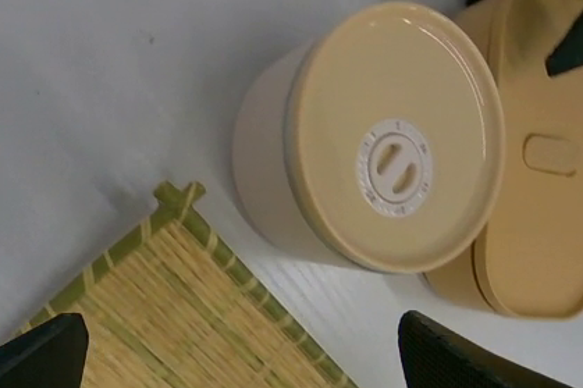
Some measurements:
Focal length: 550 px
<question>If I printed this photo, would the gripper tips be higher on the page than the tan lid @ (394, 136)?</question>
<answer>No.</answer>
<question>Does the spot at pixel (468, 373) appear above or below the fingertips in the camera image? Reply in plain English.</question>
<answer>The spot at pixel (468, 373) appears below the fingertips in the camera image.</answer>
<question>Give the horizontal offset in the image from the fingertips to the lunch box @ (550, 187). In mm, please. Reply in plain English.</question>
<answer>Centering the tool tip on the lunch box @ (550, 187) calls for a sideways translation of 176 mm right.</answer>
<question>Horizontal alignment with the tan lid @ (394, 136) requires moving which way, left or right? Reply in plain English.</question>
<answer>With respect to the fingers, the tan lid @ (394, 136) is located on the right.</answer>
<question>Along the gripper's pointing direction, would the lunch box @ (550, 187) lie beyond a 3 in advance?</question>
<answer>yes</answer>
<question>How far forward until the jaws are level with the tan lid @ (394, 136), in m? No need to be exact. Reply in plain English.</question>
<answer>In the pointing direction, the distance still to close between the jaws and the tan lid @ (394, 136) is 0.11 m.</answer>
